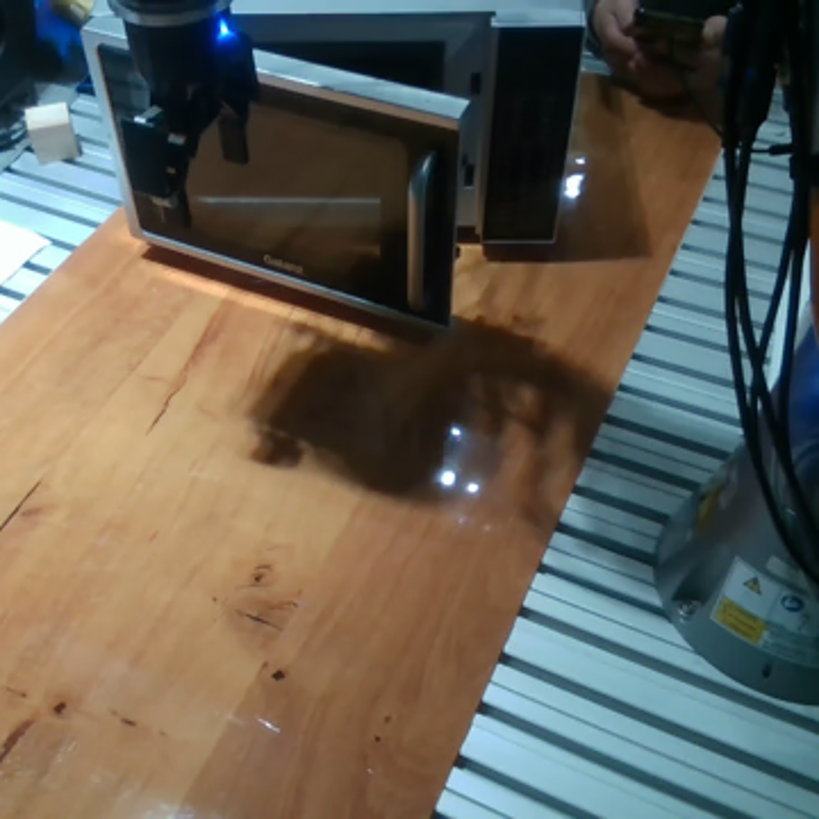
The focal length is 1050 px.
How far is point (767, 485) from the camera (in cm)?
69.0
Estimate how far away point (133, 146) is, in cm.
73.6
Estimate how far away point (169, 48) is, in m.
0.704
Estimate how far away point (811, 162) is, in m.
0.510
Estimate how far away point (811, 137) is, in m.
0.507
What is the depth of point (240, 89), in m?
0.833
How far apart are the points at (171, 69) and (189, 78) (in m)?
0.014
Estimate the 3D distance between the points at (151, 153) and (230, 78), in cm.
13.6
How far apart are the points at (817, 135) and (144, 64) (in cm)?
43.9
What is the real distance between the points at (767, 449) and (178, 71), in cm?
47.1
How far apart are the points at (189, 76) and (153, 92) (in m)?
0.032
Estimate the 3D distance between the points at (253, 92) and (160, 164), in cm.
13.0
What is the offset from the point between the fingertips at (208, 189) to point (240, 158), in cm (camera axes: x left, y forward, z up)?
-2.3, 2.1, 3.0
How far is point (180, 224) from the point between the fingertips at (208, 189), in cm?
4.9
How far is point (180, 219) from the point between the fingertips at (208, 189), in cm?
5.0
